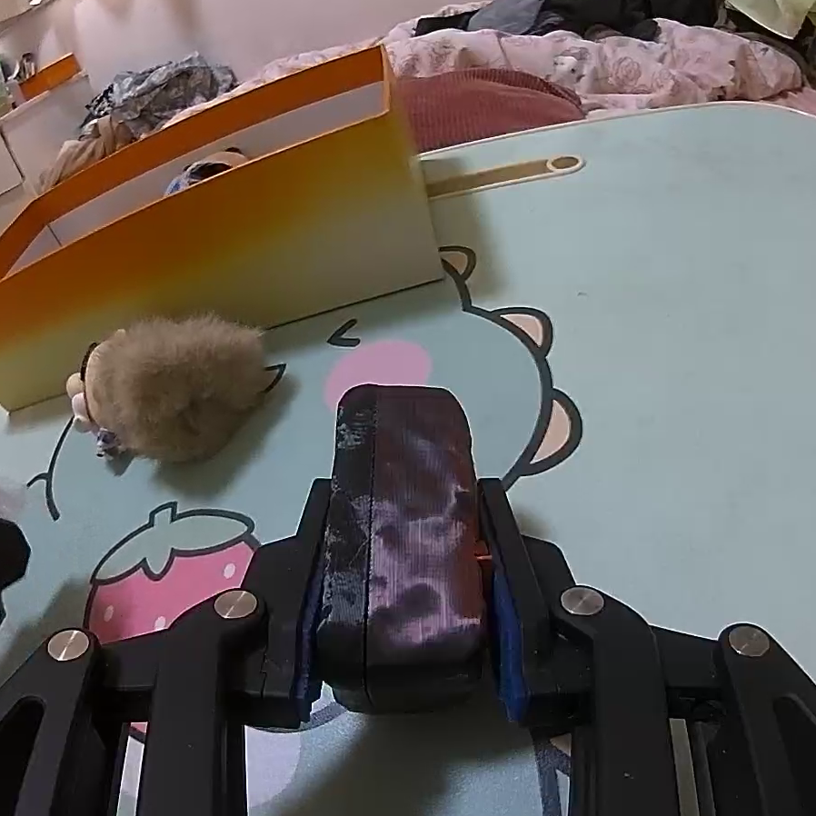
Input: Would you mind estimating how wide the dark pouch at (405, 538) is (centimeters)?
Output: Probably around 2.5 centimeters.
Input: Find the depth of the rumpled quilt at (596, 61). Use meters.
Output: The rumpled quilt at (596, 61) sits about 0.514 meters away.
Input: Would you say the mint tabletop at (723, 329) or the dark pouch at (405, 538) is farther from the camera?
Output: The mint tabletop is the farther one.
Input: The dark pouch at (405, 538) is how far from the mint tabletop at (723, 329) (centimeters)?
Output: Roughly 12.3 centimeters in a straight line.
